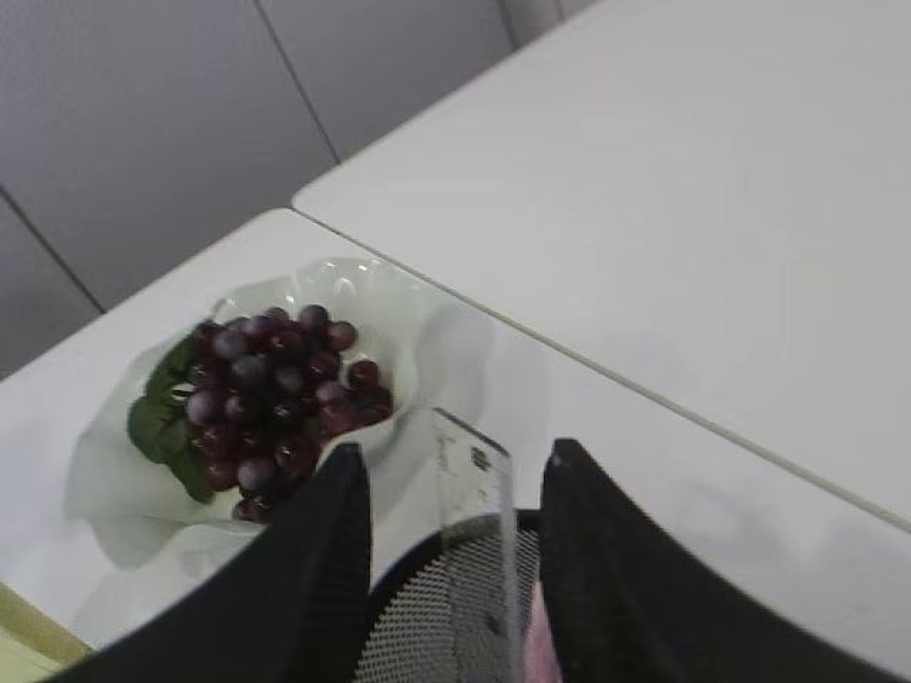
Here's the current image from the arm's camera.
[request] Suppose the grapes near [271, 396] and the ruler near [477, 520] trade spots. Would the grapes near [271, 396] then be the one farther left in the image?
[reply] No
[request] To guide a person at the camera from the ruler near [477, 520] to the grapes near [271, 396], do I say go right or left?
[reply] Left
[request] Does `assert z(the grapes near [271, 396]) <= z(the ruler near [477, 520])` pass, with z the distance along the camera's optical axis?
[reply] No
